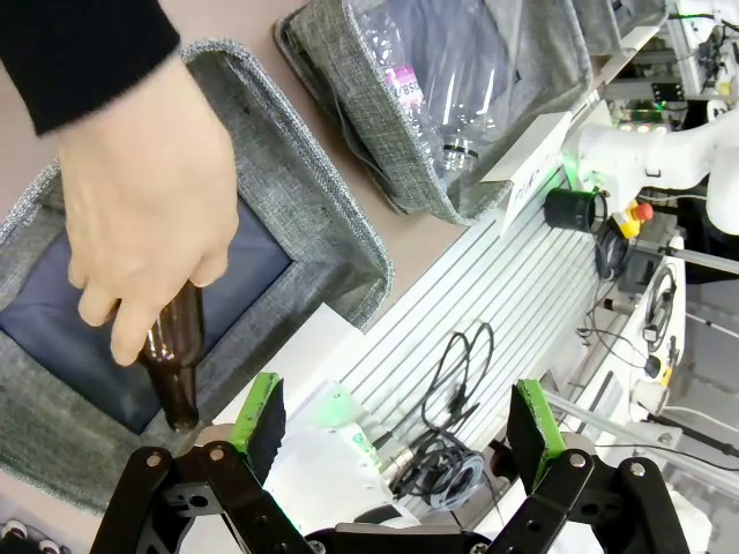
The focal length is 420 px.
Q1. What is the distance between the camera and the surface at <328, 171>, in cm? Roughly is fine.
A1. 25 cm.

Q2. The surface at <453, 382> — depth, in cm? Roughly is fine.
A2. 71 cm.

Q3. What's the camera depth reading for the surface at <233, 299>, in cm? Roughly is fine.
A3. 34 cm.

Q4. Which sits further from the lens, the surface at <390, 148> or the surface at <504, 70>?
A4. The surface at <504, 70>.

